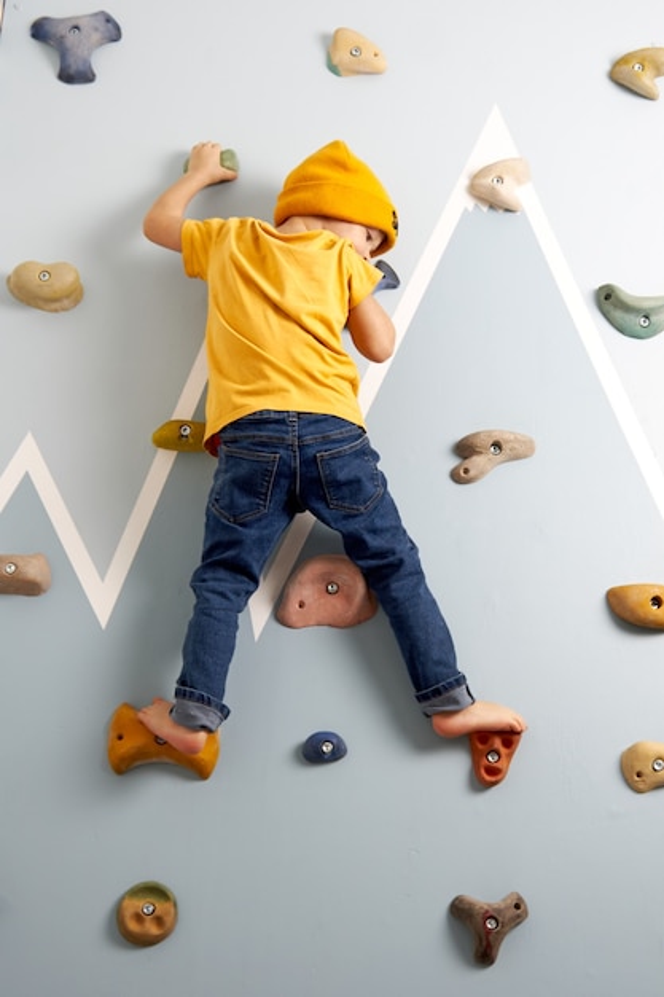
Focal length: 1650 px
Find the depth of the child at <296, 424>. -> 2.26 metres, roughly.
I'd like the distance from the camera to the climbing hold at <152, 747>. -> 2.28 metres, roughly.
camera to the blue jeans at <258, 523> distance pls -> It's 2.27 metres away.
